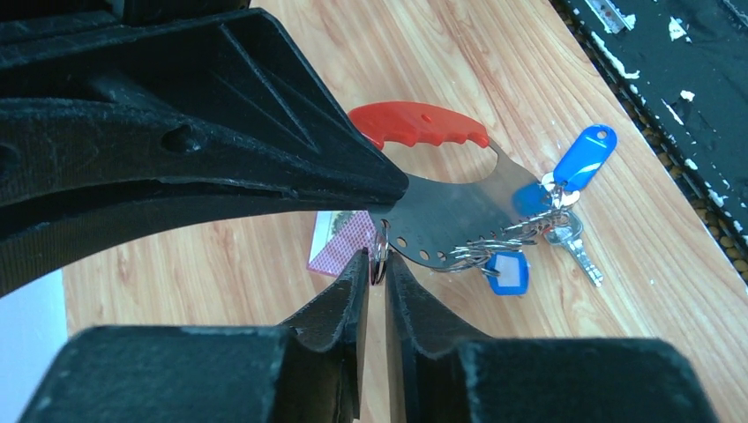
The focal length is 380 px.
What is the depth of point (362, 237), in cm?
29.9
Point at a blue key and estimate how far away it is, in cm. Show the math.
Pixel: (590, 150)
Edges: (565, 183), (608, 127)
Size in the image = √((608 - 565)² + (183 - 127)²) = 71 px
Actual size ≈ 4.5 cm
Distance from the camera = focal length · actual size / size in the image = 380 · 4.5 / 71 = 24.1 cm
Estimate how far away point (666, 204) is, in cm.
22.7
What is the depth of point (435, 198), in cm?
17.1
